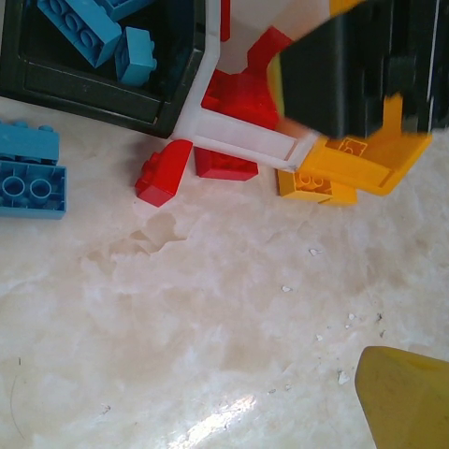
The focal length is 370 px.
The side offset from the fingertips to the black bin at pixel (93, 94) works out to 54 mm left.
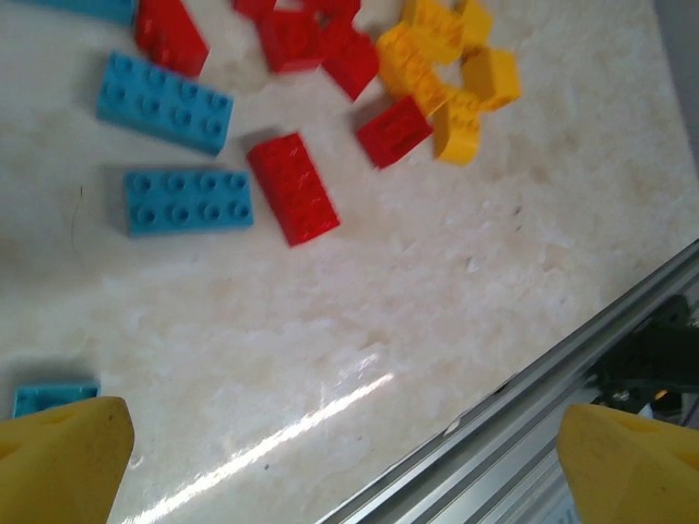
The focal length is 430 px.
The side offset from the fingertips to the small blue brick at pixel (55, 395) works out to 129 mm left.
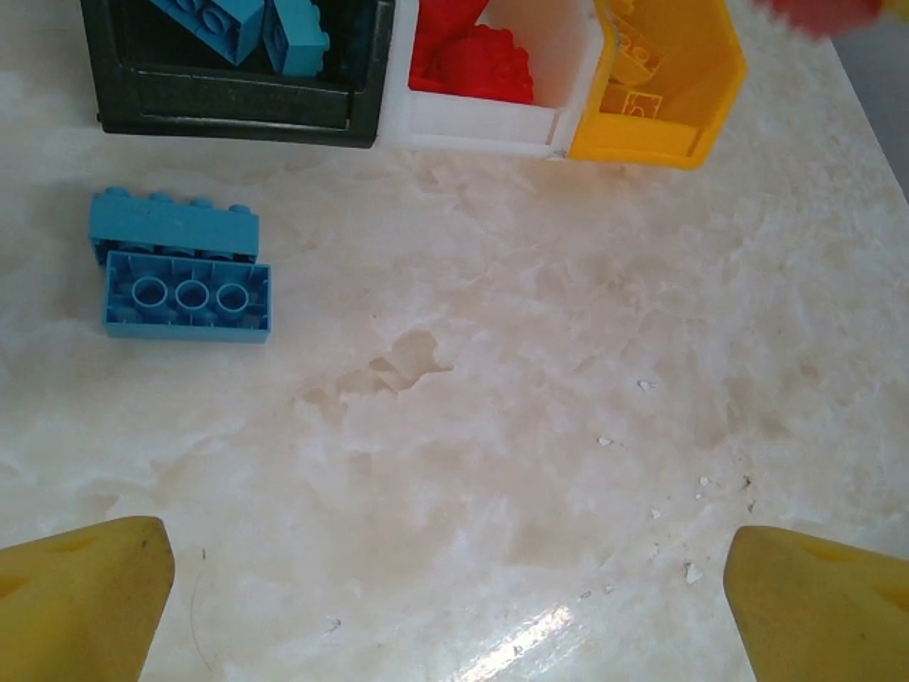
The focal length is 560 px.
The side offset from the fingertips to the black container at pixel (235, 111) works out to 96 mm left.
